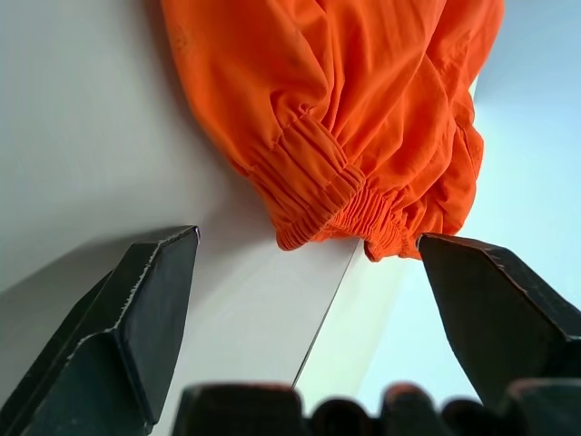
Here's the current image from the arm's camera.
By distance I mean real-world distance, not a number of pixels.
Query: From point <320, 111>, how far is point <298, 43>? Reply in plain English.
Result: Estimated: 17 mm.
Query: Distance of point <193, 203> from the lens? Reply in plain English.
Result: Maybe 108 mm.
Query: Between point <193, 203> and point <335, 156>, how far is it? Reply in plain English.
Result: That's roughly 44 mm.
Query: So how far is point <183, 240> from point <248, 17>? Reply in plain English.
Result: Approximately 55 mm.
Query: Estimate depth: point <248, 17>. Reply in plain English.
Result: Approximately 84 mm.
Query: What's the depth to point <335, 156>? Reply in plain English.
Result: The camera is 101 mm from point <335, 156>.
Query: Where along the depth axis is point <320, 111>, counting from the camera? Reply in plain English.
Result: Roughly 93 mm.
